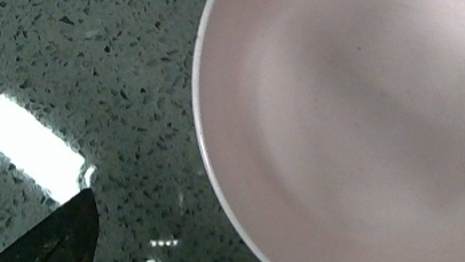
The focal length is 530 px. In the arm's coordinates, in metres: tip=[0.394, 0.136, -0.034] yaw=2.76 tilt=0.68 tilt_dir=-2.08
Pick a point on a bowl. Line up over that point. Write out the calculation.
Bowl: pixel (426, 51)
Spot straight below the gripper: (265, 188)
Offset right in the image ≈ 0.052 m
Offset up in the image ≈ 0.045 m
Image right, in the arm's axes = (cos(yaw), sin(yaw)) = (cos(2.76), sin(2.76)) = (-0.928, 0.372)
Image up, in the arm's axes = (-sin(yaw), cos(yaw)) = (-0.372, -0.928)
Move = offset right · image right + offset up · image up = 0.052 · (-0.928, 0.372) + 0.045 · (-0.372, -0.928) = (-0.065, -0.022) m
Target = tip + move = (0.394, 0.136) + (-0.065, -0.022) = (0.329, 0.114) m
Length of the move = √((-0.065)² + (-0.022)²) = 0.069 m
Lined up before the move (within 0.02 m)? 0.069 ≥ 0.02, so no
